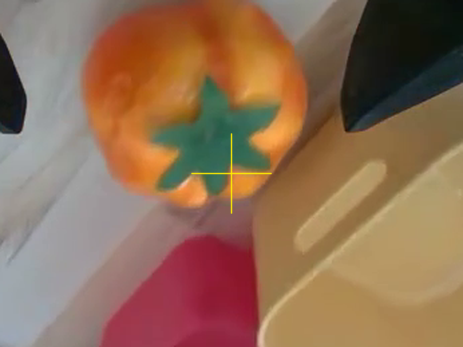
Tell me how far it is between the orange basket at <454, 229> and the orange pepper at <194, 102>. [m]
Roughly 0.219 m.
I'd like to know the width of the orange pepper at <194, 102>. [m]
Roughly 0.073 m.
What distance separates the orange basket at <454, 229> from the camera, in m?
Roughly 0.275 m.
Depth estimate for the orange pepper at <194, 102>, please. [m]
Roughly 0.131 m.
